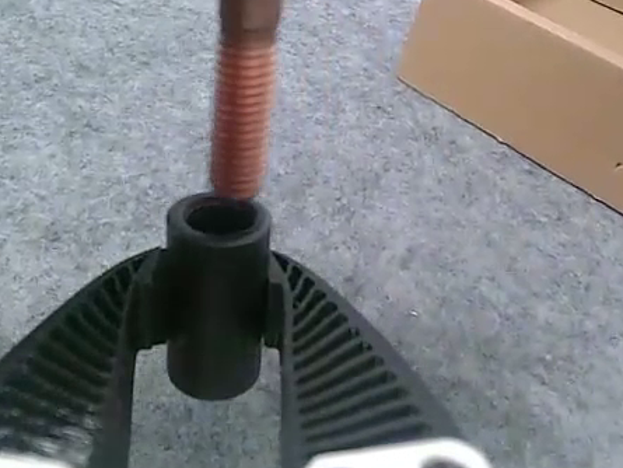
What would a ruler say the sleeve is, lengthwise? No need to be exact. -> 4 centimetres
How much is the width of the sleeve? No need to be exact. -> 2 centimetres
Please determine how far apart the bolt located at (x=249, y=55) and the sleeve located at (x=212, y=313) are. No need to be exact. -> 5 centimetres
